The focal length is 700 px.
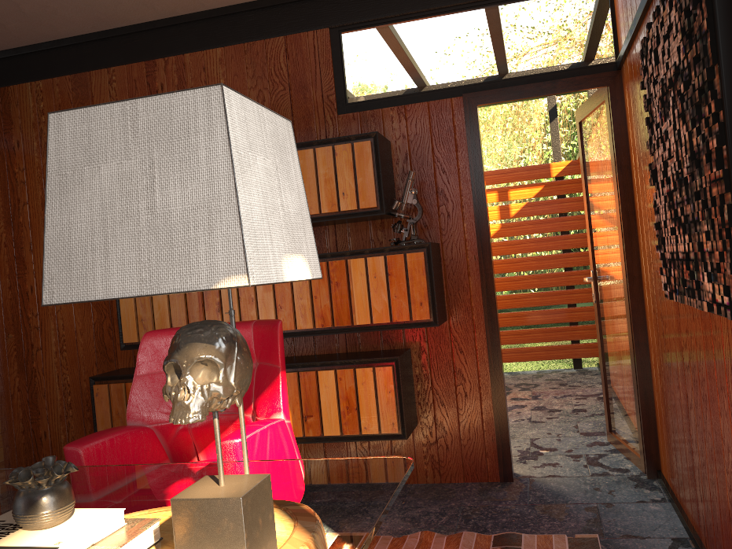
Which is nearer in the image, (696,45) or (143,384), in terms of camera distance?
(696,45)

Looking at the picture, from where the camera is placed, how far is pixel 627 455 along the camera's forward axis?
363cm

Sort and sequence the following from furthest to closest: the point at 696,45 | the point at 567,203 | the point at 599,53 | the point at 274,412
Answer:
the point at 567,203 → the point at 599,53 → the point at 274,412 → the point at 696,45

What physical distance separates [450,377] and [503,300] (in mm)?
3249

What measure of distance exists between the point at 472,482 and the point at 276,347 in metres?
1.56

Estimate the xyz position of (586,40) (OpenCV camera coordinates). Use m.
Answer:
(1.06, -1.12, 3.32)

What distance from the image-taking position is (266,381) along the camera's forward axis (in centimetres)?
246

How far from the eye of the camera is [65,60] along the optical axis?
3.97 m

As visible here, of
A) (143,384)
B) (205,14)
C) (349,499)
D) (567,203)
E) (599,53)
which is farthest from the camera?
(567,203)

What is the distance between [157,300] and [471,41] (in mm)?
2034

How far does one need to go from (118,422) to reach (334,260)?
1.42m

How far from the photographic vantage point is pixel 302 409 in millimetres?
3383

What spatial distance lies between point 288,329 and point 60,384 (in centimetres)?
158

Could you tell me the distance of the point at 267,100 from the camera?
3691 mm

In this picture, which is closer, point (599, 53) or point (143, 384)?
point (143, 384)

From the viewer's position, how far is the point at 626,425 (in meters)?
3.62

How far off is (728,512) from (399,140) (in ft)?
7.28

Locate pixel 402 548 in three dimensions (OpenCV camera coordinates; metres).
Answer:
(0.14, 1.07, 2.75)

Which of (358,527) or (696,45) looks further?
(696,45)

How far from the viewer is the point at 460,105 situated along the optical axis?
3.45 metres

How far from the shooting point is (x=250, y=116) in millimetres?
1014

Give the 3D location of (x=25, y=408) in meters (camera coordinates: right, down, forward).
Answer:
(-1.99, 0.78, 4.10)

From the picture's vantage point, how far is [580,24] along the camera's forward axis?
3.33 metres
